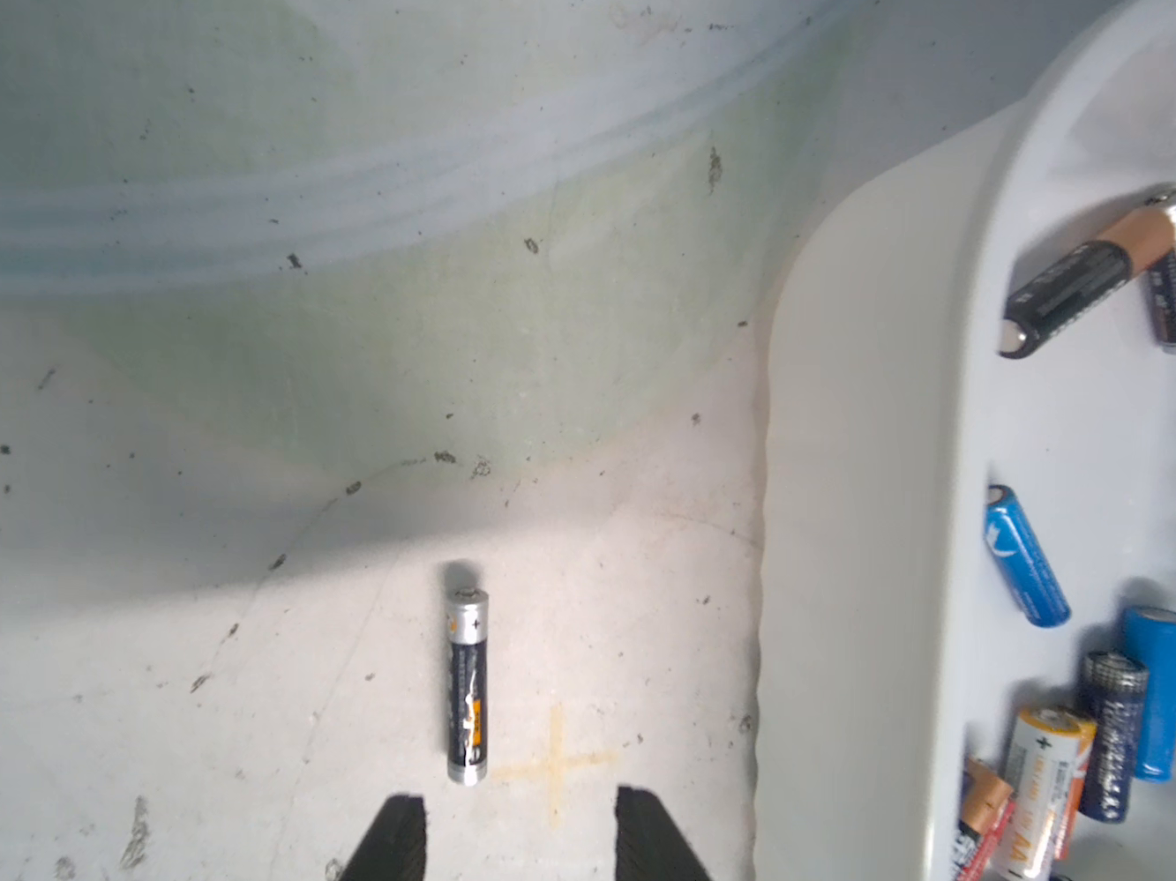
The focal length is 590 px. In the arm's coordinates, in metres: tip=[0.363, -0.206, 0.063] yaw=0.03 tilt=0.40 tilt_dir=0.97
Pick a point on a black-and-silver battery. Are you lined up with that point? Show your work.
Black-and-silver battery: at (464, 609)
Going straight down, the gripper lands at: (479, 664)
Gap right in the picture ≈ -0.004 m
Gap up in the picture ≈ 0.012 m
Picture right, in the arm's axes = (cos(yaw), sin(yaw)) = (cos(0.03), sin(0.03)) = (1.000, 0.030)
Picture up, in the arm's axes = (-sin(yaw), cos(yaw)) = (-0.030, 1.000)
Move = gap right × picture right + gap up × picture up = -0.004 × (1.000, 0.030) + 0.012 × (-0.030, 1.000) = (-0.004, 0.012) m
Target = tip + move = (0.363, -0.206) + (-0.004, 0.012) = (0.359, -0.194) m
Length of the move = √((-0.004)² + 0.012²) = 0.013 m
Lined up (within 0.02 m)? 0.013 < 0.02, so yes
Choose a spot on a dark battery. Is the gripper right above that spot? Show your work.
Dark battery: at (1112, 675)
Going straight down, the gripper lands at: (479, 664)
Gap right in the picture ≈ 0.186 m
Gap up in the picture ≈ -0.023 m
Picture right, in the arm's axes = (cos(yaw), sin(yaw)) = (cos(0.03), sin(0.03)) = (1.000, 0.030)
Picture up, in the arm's axes = (-sin(yaw), cos(yaw)) = (-0.030, 1.000)
Move = gap right × picture right + gap up × picture up = 0.186 × (1.000, 0.030) + (-0.023) × (-0.030, 1.000) = (0.187, -0.017) m
Target = tip + move = (0.363, -0.206) + (0.187, -0.017) = (0.550, -0.223) m
Length of the move = √(0.187² + (-0.017)²) = 0.188 m
Lined up (within 0.02 m)? 0.188 ≥ 0.02, so no
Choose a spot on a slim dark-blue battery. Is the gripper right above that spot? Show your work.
Slim dark-blue battery: at (1011, 540)
Going straight down, the gripper lands at: (479, 664)
Gap right in the picture ≈ 0.145 m
Gap up in the picture ≈ 0.018 m
Picture right, in the arm's axes = (cos(yaw), sin(yaw)) = (cos(0.03), sin(0.03)) = (1.000, 0.030)
Picture up, in the arm's axes = (-sin(yaw), cos(yaw)) = (-0.030, 1.000)
Move = gap right × picture right + gap up × picture up = 0.145 × (1.000, 0.030) + 0.018 × (-0.030, 1.000) = (0.144, 0.022) m
Target = tip + move = (0.363, -0.206) + (0.144, 0.022) = (0.507, -0.184) m
Length of the move = √(0.144² + 0.022²) = 0.146 m
Lined up (within 0.02 m)? 0.146 ≥ 0.02, so no
